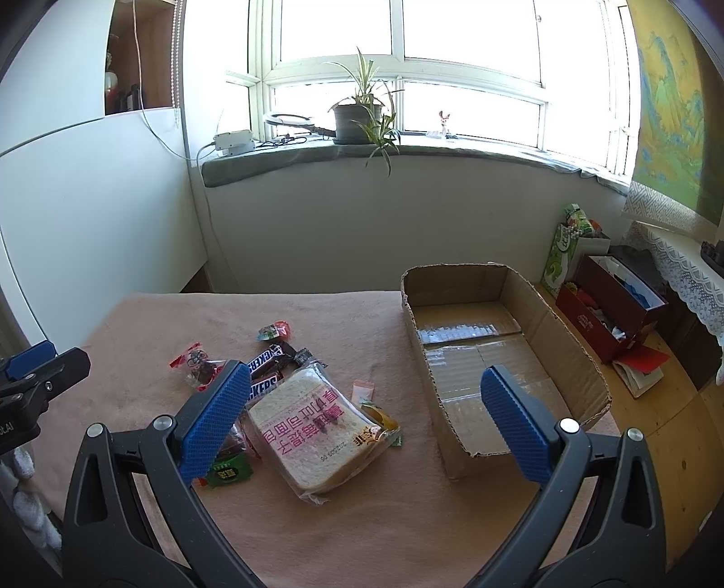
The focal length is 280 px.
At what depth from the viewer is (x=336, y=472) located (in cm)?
17.4

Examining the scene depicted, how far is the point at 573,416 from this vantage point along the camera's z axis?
0.21 meters

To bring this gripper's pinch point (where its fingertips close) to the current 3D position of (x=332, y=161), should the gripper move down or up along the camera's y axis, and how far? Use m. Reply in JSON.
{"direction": "up", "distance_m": 0.363}

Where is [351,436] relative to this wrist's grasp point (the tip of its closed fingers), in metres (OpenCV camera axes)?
(-0.010, 0.079, 0.061)

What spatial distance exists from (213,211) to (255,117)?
0.80m

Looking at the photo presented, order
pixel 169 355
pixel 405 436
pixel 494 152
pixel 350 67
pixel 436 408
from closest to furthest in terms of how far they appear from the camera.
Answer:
pixel 436 408, pixel 405 436, pixel 169 355, pixel 494 152, pixel 350 67

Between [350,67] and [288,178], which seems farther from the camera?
[350,67]

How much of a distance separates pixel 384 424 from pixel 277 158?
27.46 inches

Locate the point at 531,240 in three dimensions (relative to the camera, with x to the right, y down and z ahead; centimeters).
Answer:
(56.2, -15.0, 80.6)

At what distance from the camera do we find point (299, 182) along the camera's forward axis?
0.71 m

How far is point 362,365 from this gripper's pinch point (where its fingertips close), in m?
0.19

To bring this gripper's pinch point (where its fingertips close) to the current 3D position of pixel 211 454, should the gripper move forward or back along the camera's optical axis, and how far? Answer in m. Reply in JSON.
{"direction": "back", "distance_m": 0.062}

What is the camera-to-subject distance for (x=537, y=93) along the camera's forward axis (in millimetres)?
1095

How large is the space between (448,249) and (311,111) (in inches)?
40.99

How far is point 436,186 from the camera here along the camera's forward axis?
0.72 metres

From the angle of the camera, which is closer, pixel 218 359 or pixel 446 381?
pixel 446 381

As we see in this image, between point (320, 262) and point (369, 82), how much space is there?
55.2cm

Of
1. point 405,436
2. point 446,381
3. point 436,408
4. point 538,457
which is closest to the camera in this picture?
point 538,457

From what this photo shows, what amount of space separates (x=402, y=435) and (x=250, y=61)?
64.47 inches

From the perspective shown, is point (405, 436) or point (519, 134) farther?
point (519, 134)

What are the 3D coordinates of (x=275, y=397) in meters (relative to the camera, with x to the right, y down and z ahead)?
(-0.082, 0.104, 0.234)

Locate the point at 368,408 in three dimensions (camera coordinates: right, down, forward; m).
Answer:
(0.004, 0.110, 0.233)

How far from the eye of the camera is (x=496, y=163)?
2.222 feet

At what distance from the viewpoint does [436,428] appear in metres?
0.22

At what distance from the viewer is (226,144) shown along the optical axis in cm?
69.1

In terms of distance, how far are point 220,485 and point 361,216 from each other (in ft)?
2.31

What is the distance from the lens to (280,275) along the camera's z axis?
85.8cm
